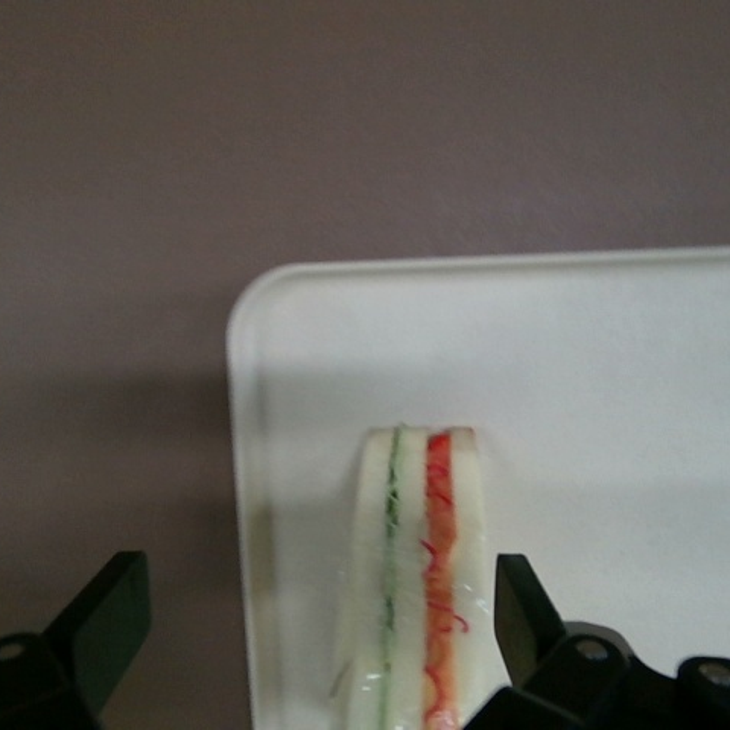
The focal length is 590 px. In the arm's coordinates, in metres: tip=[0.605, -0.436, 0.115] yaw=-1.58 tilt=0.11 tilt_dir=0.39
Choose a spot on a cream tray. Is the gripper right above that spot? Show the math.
Cream tray: pixel (671, 396)
Where the gripper would land: (353, 470)
Error right in the picture: about 0.145 m
Error up in the picture: about 0.033 m
Picture right, in the arm's axes = (cos(yaw), sin(yaw)) = (cos(-1.58), sin(-1.58)) = (-0.009, -1.000)
Picture up, in the arm's axes = (-sin(yaw), cos(yaw)) = (1.000, -0.009)
Move = error right * picture right + error up * picture up = 0.145 * (-0.009, -1.000) + 0.033 * (1.000, -0.009) = (0.032, -0.145) m
Goal = tip + move = (0.605, -0.436) + (0.032, -0.145) = (0.637, -0.581) m
Length of the move = sqrt(0.032^2 + (-0.145)^2) = 0.148 m
Lined up (within 0.02 m)? 0.148 >= 0.02, so no
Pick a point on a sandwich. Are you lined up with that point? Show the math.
Sandwich: pixel (423, 593)
Where the gripper would land: (353, 470)
Error right in the picture: about 0.030 m
Error up in the picture: about -0.034 m
Picture right, in the arm's axes = (cos(yaw), sin(yaw)) = (cos(-1.58), sin(-1.58)) = (-0.009, -1.000)
Picture up, in the arm's axes = (-sin(yaw), cos(yaw)) = (1.000, -0.009)
Move = error right * picture right + error up * picture up = 0.030 * (-0.009, -1.000) + (-0.034) * (1.000, -0.009) = (-0.034, -0.030) m
Goal = tip + move = (0.605, -0.436) + (-0.034, -0.030) = (0.571, -0.466) m
Length of the move = sqrt((-0.034)^2 + (-0.030)^2) = 0.045 m
Lined up (within 0.02 m)? 0.045 >= 0.02, so no
